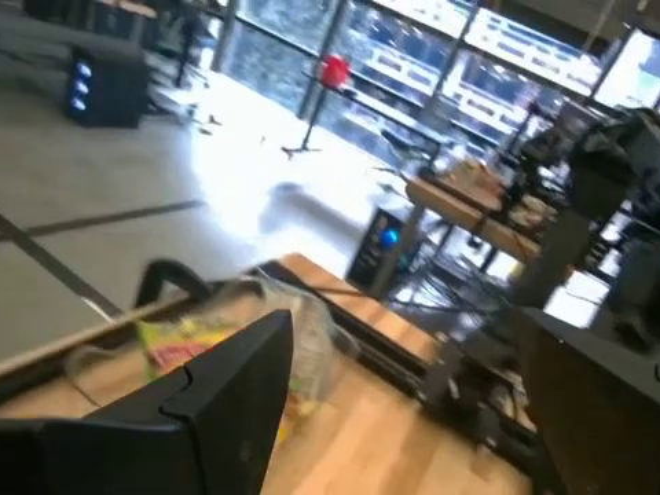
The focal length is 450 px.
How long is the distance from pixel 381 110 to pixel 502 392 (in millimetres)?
4551

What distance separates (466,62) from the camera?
433.8 cm

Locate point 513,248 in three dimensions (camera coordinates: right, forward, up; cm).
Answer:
(73.2, 171.5, -0.3)

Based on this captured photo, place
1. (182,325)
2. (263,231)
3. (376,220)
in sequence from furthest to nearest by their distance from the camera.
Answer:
(263,231) > (376,220) > (182,325)

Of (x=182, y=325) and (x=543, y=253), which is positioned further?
(x=543, y=253)

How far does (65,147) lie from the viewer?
2.951m

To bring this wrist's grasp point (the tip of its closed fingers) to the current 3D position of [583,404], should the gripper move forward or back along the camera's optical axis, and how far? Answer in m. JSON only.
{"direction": "back", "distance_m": 0.033}

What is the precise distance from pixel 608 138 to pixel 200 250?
2.241 metres

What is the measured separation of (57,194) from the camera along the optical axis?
2.444 meters

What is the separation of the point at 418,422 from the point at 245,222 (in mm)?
2505

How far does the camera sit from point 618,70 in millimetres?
3798

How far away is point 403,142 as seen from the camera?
4808 mm

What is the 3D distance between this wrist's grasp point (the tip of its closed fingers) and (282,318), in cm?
3.2

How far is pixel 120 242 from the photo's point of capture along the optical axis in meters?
2.261

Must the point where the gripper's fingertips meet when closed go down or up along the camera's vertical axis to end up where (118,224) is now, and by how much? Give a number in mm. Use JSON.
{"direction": "up", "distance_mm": 137}

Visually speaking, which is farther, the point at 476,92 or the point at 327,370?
the point at 476,92

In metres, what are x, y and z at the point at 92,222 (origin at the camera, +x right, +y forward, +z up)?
(-1.178, 2.330, 0.127)

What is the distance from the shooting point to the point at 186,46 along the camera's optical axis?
464.4 centimetres

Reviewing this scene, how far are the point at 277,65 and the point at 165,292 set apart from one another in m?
5.132

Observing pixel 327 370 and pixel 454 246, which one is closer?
pixel 327 370

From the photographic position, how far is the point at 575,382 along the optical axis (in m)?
0.077

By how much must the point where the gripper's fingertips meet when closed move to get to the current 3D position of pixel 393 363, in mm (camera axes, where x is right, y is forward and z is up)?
(78, 558, -155)

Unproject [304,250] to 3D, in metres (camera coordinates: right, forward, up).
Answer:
(-0.157, 2.918, -0.023)

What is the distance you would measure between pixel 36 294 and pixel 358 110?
3893mm

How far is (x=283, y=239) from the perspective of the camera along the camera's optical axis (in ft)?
9.674

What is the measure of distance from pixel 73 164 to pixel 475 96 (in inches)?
138.19

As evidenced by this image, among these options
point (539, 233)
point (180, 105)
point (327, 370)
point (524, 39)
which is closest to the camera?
point (327, 370)
